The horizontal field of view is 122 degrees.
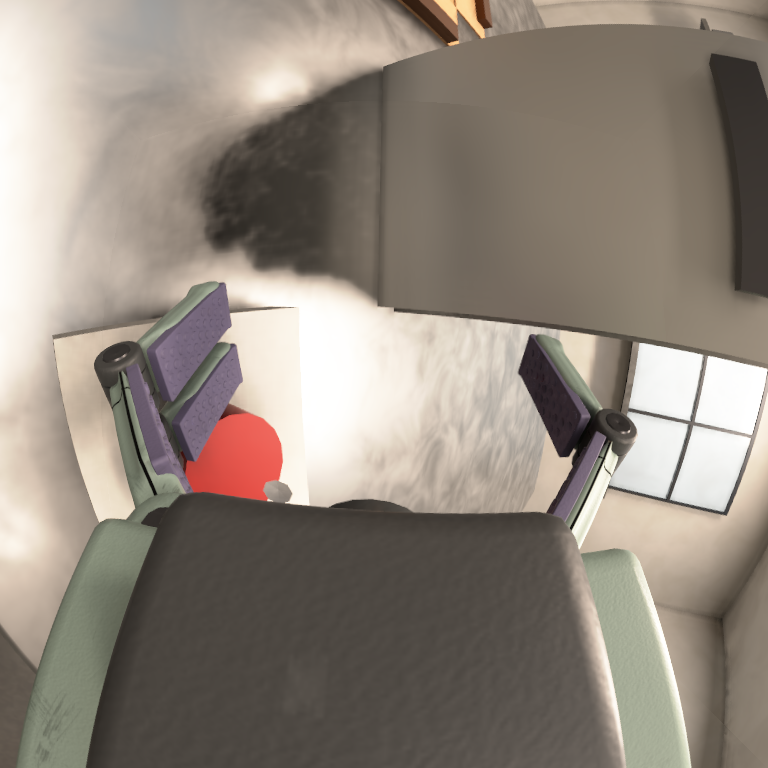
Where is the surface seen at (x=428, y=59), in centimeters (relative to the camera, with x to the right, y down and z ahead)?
(3.4, -24.6, 19.4)

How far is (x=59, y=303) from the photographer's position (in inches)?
4.05

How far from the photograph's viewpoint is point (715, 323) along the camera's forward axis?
0.135 meters

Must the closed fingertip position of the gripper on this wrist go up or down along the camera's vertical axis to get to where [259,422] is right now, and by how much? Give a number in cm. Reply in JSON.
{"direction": "down", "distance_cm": 3.0}

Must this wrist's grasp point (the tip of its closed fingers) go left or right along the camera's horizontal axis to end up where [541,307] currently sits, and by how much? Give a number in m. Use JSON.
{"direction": "right", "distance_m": 0.096}

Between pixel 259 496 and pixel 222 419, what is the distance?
0.041 m

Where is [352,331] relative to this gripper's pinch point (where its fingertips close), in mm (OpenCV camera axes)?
(-21, -23, 123)

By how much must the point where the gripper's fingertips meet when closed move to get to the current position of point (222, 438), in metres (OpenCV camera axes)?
(-0.060, 0.035, -0.005)

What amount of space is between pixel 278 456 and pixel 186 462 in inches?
1.74

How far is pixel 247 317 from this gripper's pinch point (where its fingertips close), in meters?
0.068

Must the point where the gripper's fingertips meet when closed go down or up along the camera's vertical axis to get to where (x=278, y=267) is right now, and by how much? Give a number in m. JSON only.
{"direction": "up", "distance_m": 0.052}

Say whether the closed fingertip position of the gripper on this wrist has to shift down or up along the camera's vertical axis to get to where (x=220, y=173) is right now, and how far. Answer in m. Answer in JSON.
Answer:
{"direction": "up", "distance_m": 0.093}

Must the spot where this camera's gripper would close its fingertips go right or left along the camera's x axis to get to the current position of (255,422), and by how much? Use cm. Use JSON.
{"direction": "left", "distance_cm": 5.0}

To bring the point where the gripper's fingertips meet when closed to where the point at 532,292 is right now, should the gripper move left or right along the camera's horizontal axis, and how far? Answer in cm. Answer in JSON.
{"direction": "right", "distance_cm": 9.1}

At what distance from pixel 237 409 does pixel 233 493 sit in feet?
0.114

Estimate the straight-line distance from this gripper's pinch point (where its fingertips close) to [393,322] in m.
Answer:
0.165

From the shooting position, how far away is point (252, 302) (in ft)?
0.606

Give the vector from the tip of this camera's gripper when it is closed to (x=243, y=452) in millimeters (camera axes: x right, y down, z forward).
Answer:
(-55, 42, 4)

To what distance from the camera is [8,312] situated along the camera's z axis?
0.084 meters

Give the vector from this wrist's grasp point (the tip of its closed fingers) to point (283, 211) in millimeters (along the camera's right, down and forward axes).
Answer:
(-56, -85, 55)
